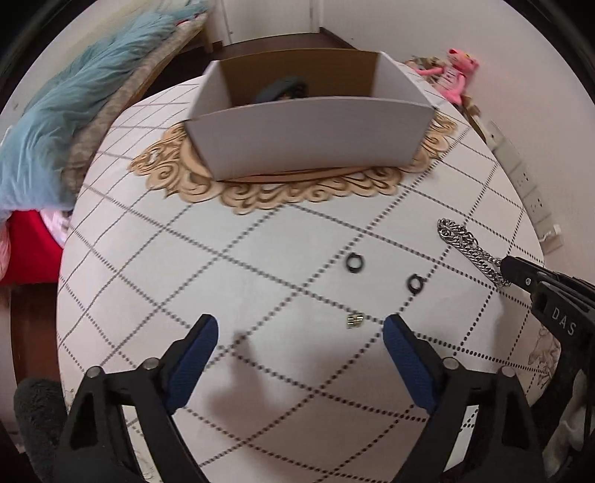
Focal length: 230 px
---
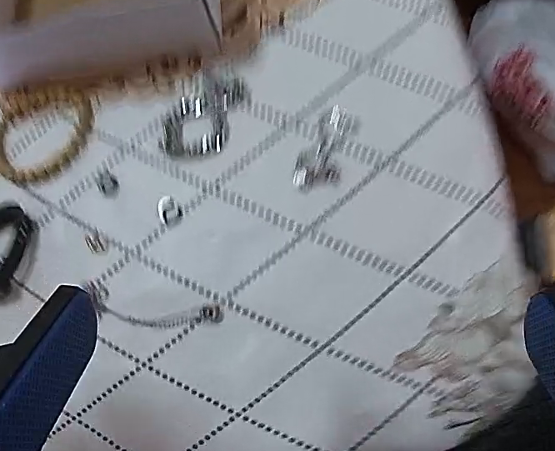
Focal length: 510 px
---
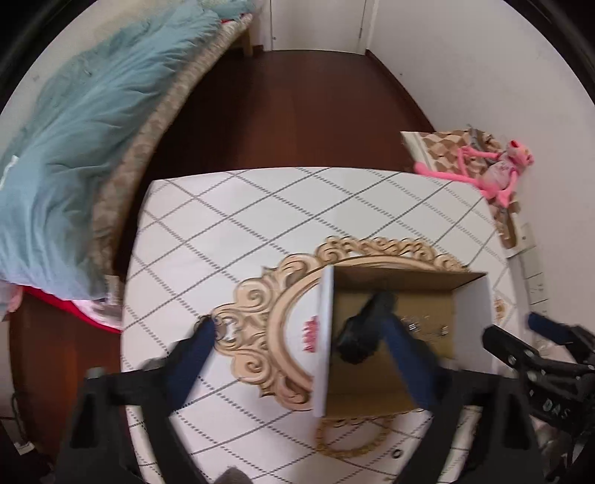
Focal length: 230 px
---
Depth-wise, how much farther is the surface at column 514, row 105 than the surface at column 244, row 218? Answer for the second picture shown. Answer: 30.8 cm
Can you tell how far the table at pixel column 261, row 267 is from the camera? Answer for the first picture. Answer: 15.8 cm
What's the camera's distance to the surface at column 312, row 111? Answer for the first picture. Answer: 12.8 cm
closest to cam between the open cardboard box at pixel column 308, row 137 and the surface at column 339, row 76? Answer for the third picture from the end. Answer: the open cardboard box at pixel column 308, row 137
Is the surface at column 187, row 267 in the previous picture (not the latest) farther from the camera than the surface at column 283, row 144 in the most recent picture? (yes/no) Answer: no
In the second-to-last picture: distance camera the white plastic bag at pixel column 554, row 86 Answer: 57.7 cm
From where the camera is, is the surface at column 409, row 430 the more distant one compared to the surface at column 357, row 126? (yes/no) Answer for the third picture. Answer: no
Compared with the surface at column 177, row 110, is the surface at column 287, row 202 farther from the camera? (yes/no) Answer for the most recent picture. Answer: no
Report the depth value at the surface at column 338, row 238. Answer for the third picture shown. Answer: 27.1 cm
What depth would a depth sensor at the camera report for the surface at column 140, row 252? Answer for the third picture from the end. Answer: 16.6 cm
